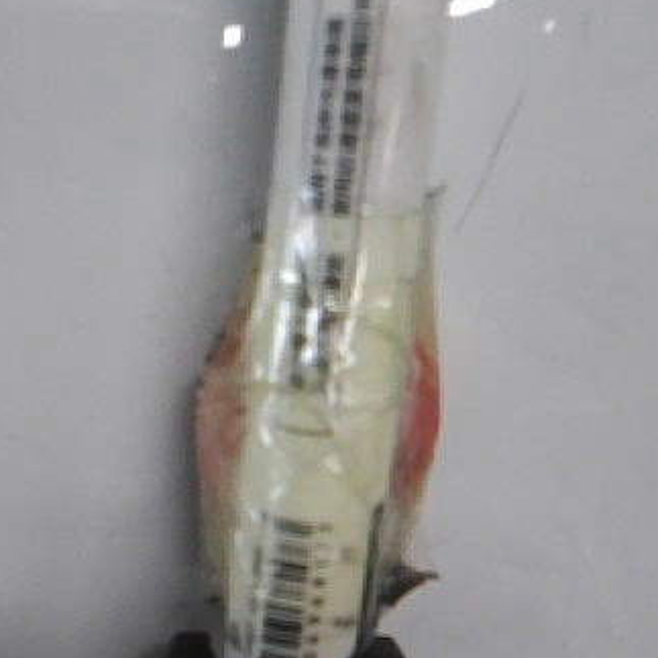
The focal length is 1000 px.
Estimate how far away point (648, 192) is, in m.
0.12
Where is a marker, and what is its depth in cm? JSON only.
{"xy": [335, 386], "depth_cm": 9.0}
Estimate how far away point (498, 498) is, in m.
0.13
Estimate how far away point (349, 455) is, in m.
0.09
